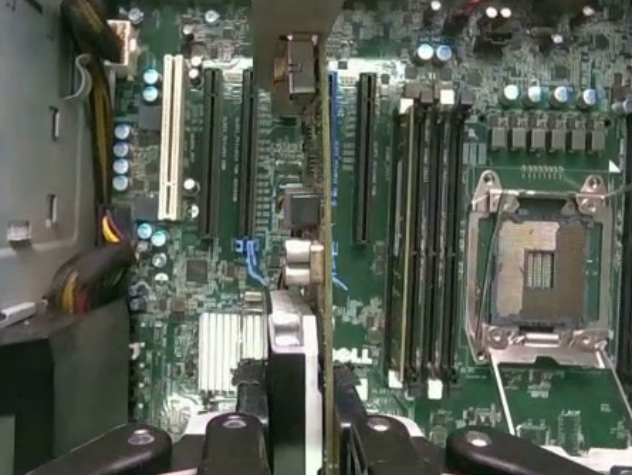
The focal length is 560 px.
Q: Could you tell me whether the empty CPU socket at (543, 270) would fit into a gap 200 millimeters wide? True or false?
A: true
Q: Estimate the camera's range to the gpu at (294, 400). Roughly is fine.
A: roughly 127 millimeters
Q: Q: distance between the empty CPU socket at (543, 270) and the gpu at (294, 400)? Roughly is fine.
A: roughly 220 millimeters
